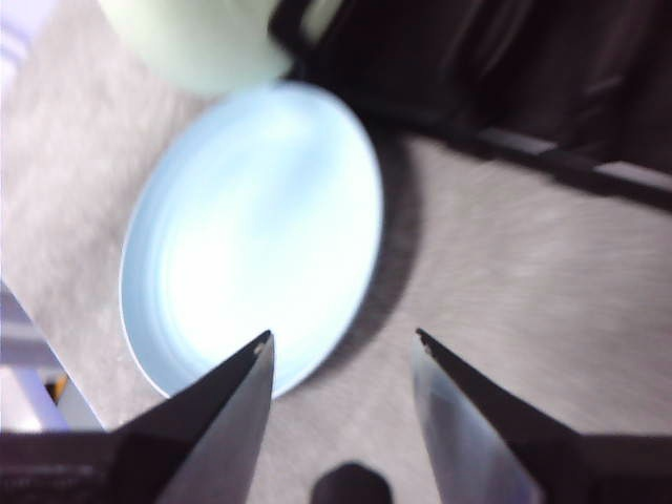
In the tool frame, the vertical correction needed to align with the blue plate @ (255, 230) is 0.03 m down.
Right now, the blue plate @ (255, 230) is 0.20 m from the gripper tips.
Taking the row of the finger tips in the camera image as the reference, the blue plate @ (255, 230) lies above it.
